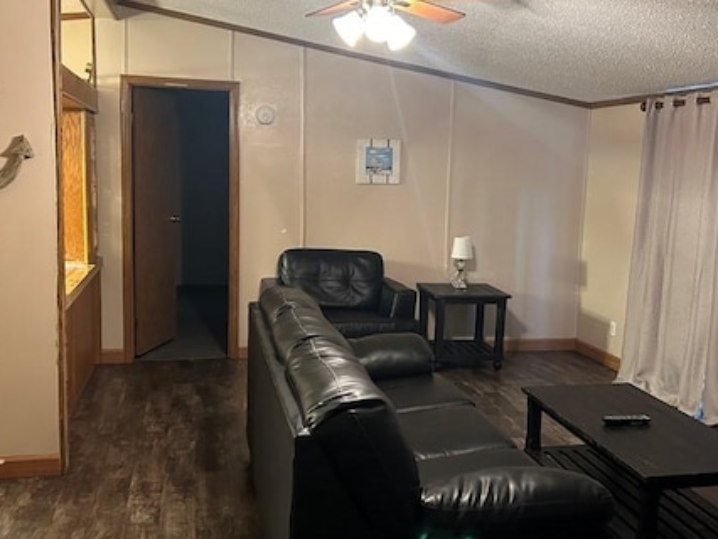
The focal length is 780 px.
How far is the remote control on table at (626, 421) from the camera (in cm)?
332.2
